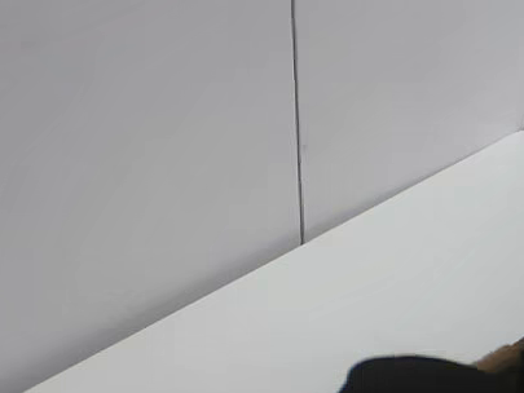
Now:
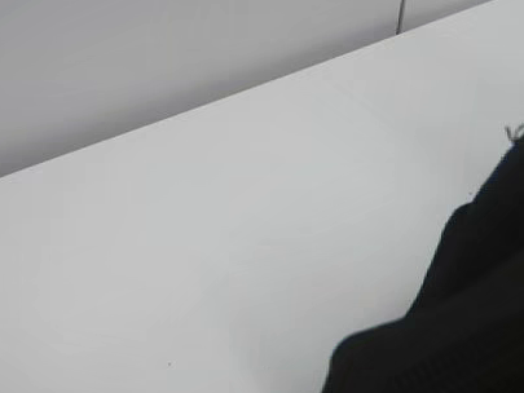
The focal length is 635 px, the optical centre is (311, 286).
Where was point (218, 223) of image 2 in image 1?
out of view
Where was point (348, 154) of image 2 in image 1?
[272, 370]
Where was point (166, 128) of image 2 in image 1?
[92, 375]
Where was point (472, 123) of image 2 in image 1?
[383, 322]
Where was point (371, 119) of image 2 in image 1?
[290, 333]
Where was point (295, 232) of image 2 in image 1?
out of view
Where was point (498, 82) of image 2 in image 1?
[399, 281]
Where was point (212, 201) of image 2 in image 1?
out of view
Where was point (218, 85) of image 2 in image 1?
[141, 324]
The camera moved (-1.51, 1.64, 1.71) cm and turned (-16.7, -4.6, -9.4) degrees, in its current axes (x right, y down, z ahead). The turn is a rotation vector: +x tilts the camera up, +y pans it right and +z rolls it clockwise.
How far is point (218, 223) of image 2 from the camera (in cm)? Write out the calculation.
Same point in image 1: out of view, so can't triangulate
Depth ≈ 39.3 cm
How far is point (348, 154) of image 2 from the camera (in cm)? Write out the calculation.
Same point in image 1: (272, 370)
Lens distortion: small
Corrected for the turn = (272, 370) rotated by (16.7, 4.6, 9.4) degrees = (325, 181)
Parallax in y = 181 − 154 = 27 px
Pixels from centre = 181 − 286 = -105 px
Depth = (focal length × move down − pixels from centre × move ahead) / parallax = (635 × 1.64 − (-105) × 1.71) / 27 = (1041.4 − (-179.55)) / 27 = 1220.95 / 27 = 45.2 cm
